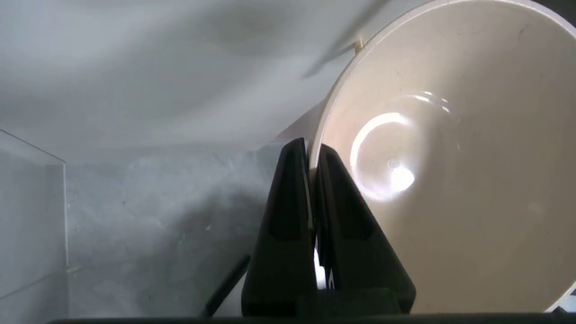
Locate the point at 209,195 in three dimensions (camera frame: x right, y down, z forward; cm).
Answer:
(-19.0, 7.2, 71.7)

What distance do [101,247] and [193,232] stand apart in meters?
0.195

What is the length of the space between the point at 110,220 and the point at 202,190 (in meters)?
0.206

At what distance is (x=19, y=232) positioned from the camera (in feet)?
1.444

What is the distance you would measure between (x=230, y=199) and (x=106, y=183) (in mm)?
276

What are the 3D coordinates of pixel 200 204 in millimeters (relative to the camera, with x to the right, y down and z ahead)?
(-209, 93, 708)

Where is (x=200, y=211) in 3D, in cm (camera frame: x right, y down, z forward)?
(-21.0, 11.0, 70.9)

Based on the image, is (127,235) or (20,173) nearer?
(20,173)

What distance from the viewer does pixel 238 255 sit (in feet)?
2.444

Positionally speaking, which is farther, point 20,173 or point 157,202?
point 157,202

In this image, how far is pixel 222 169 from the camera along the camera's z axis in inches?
28.73

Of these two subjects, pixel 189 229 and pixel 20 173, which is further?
pixel 189 229

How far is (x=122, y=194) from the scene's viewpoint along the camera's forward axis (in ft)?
2.121

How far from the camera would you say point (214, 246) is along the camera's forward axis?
2.366 ft

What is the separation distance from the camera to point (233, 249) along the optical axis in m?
0.739

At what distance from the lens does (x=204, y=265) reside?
27.90 inches

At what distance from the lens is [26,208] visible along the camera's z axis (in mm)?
461

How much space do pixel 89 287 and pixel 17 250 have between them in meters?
0.233

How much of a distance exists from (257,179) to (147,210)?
0.271 meters

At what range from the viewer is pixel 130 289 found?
65.1 cm

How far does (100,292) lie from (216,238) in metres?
0.266
